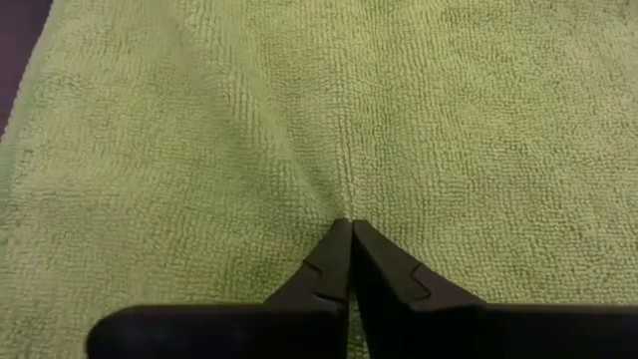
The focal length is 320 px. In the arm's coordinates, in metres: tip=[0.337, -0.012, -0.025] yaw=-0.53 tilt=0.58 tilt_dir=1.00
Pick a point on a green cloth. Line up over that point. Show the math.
Green cloth: at (229, 121)
Where the gripper would land: (351, 235)
Error right in the picture ~ -0.044 m
Error up in the picture ~ 0.041 m
Picture right, in the arm's axes = (cos(yaw), sin(yaw)) = (cos(-0.53), sin(-0.53)) = (0.863, -0.506)
Picture up, in the arm's axes = (-sin(yaw), cos(yaw)) = (0.506, 0.863)
Move = error right * picture right + error up * picture up = -0.044 * (0.863, -0.506) + 0.041 * (0.506, 0.863) = (-0.017, 0.058) m
New position = tip + move = (0.337, -0.012) + (-0.017, 0.058) = (0.320, 0.046) m
Distance to move = sqrt((-0.017)**2 + 0.058**2) = 0.060 m
Lined up already (within 0.02 m)? 0.060 >= 0.02, so no
